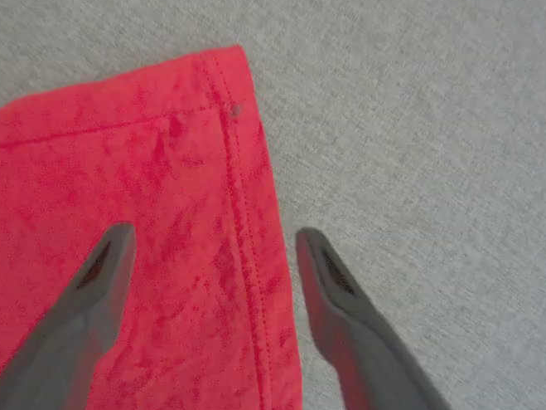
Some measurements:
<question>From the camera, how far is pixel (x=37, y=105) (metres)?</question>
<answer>0.135 metres</answer>
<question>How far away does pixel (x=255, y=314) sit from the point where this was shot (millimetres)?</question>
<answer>162 millimetres</answer>
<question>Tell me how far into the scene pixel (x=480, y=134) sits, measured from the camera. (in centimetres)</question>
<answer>20.0 centimetres</answer>
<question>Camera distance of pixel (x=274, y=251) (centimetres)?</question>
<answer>16.4 centimetres</answer>
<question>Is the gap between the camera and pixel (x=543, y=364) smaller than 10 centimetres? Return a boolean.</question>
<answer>false</answer>
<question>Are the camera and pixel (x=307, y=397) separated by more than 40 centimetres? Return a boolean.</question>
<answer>false</answer>
